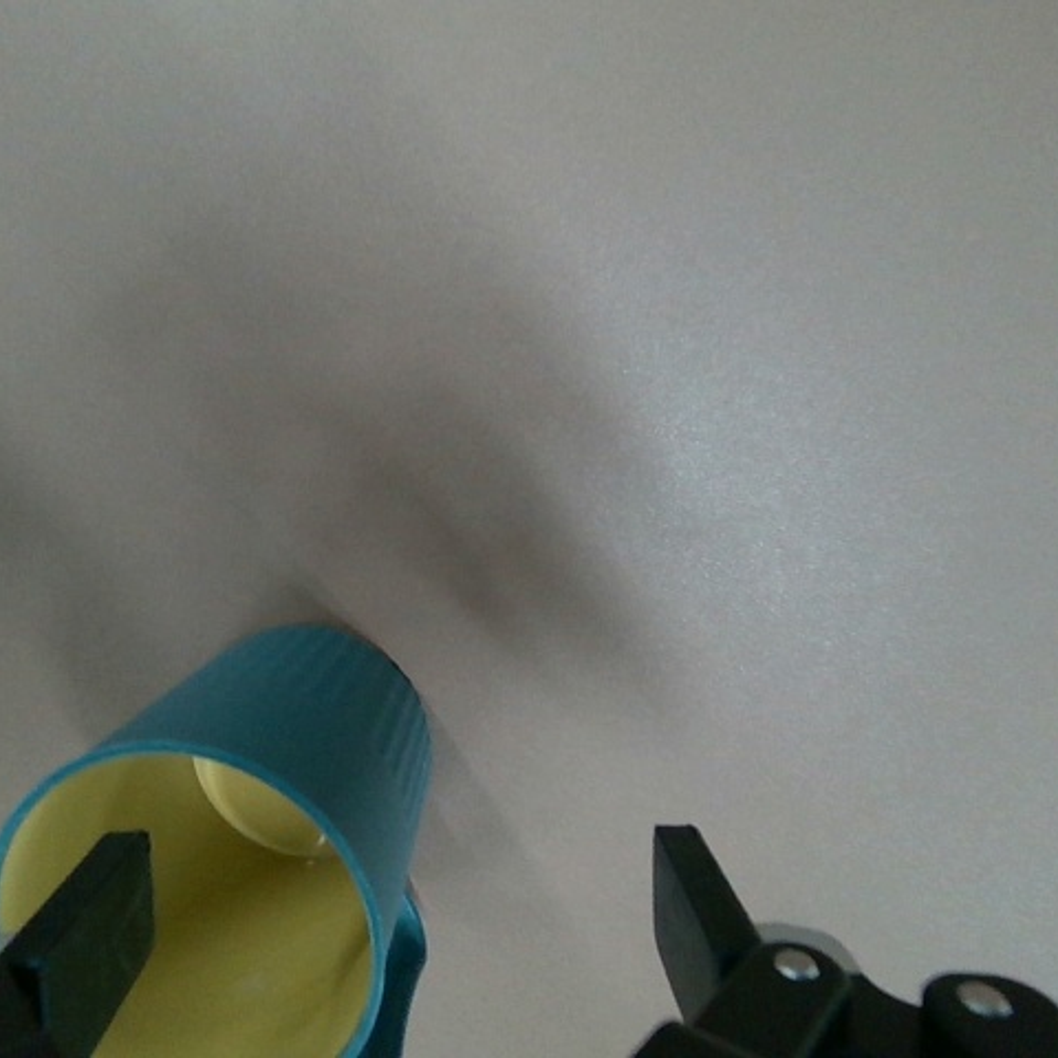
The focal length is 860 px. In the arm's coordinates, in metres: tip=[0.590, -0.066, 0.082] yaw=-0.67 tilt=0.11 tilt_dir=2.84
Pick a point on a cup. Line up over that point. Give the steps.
Cup: pixel (274, 776)
Going straight down, the gripper lands at: (447, 701)
Error right in the image ≈ -0.023 m
Error up in the image ≈ 0.015 m (measured parallel to the ground, though from here the point appears below the landing spot)
Image right, in the arm's axes = (cos(yaw), sin(yaw)) = (cos(-0.67), sin(-0.67)) = (0.784, -0.621)
Image up, in the arm's axes = (-sin(yaw), cos(yaw)) = (0.621, 0.784)
Move = error right × image right + error up × image up = -0.023 × (0.784, -0.621) + 0.015 × (0.621, 0.784) = (-0.009, 0.026) m
Target = tip + move = (0.590, -0.066) + (-0.009, 0.026) = (0.581, -0.040) m
Length of the move = √((-0.009)² + 0.026²) = 0.028 m
Lined up already (within 0.02 m)? 0.028 ≥ 0.02, so no
